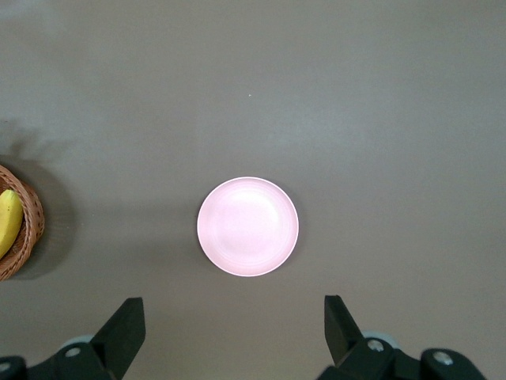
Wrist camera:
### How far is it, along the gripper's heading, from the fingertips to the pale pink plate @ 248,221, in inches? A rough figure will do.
Looks like 17 inches.

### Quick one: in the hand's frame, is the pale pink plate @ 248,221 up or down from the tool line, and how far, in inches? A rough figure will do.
You'd move 2 inches down.

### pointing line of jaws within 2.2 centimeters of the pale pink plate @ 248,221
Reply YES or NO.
NO

